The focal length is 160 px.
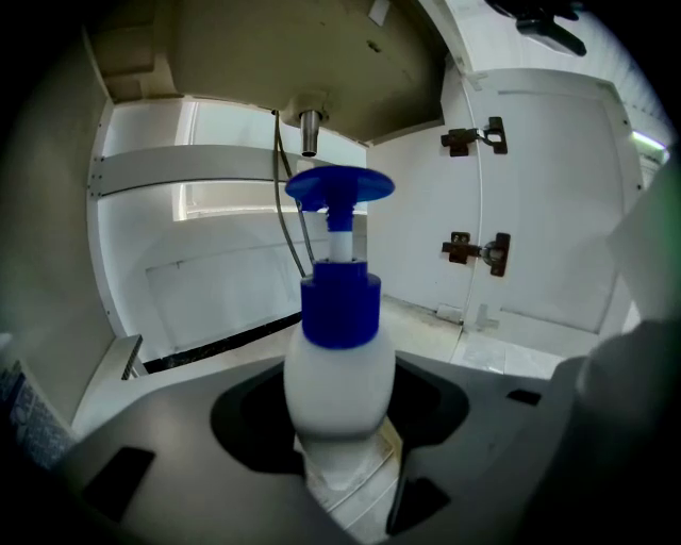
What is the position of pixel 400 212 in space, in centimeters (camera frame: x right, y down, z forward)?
(11.7, -12.0, 29.1)

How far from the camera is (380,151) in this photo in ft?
0.948

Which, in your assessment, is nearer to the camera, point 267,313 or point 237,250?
point 237,250

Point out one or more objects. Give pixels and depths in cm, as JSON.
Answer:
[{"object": "open under-sink cabinet", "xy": [212, 287], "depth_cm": 34.6}]

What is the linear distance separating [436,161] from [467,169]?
2.16 inches

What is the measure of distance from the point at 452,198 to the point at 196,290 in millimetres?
567

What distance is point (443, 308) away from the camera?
257 millimetres

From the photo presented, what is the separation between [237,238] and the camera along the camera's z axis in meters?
0.370

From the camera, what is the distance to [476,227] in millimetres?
194

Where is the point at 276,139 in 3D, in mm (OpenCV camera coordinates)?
(-165, -345, 327)

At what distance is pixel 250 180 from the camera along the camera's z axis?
32.4cm

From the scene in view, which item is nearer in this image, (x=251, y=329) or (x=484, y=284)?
(x=484, y=284)

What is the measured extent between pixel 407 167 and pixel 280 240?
371 mm

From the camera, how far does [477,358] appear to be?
0.602 feet

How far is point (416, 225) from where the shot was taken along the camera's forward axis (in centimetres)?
27.2

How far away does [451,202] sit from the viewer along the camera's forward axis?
216 millimetres

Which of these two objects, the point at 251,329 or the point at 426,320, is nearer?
the point at 426,320

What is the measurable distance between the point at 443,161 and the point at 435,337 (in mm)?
283
